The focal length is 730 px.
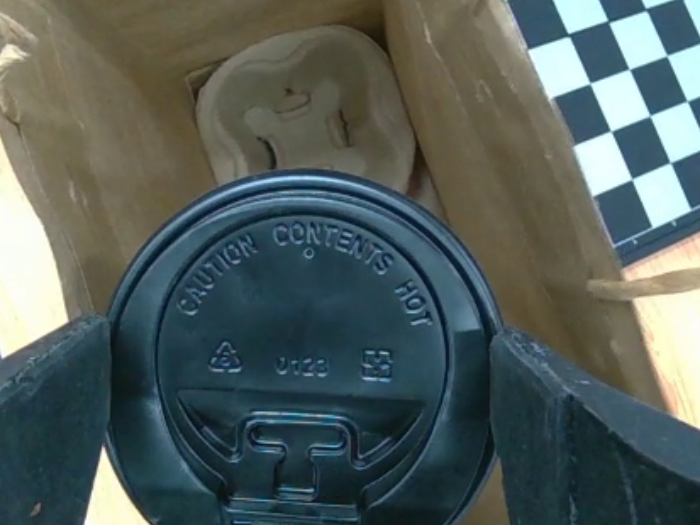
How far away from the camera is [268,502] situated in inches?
5.49

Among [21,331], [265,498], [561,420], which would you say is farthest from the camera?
[21,331]

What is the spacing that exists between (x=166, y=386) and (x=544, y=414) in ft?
0.241

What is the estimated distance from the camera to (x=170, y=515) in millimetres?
141

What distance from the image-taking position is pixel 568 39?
49.6cm

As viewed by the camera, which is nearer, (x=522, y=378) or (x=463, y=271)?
(x=522, y=378)

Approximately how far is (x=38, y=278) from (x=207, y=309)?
0.942ft

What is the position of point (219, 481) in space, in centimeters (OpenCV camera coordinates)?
(-2.5, 4.2, 14.0)

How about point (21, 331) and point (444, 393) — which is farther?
point (21, 331)

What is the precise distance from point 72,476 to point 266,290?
0.048 m

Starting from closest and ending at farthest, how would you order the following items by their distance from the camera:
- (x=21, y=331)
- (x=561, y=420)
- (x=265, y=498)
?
(x=561, y=420)
(x=265, y=498)
(x=21, y=331)

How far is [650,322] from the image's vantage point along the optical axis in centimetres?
50.7

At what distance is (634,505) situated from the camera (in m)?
0.075

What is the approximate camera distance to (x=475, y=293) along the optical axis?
0.471ft

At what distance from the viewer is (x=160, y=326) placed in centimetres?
14.2

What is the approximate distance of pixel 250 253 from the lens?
0.467ft

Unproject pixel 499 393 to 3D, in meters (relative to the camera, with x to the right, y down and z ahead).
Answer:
(0.027, 0.024, 0.133)

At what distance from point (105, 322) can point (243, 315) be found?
27 mm

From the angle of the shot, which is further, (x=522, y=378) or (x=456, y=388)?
(x=456, y=388)

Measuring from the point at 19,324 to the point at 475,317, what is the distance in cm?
31.7

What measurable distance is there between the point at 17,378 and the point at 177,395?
0.040m

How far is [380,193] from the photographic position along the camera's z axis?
0.141 m

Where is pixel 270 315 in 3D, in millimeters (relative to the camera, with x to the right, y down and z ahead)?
(-16, 10, 143)
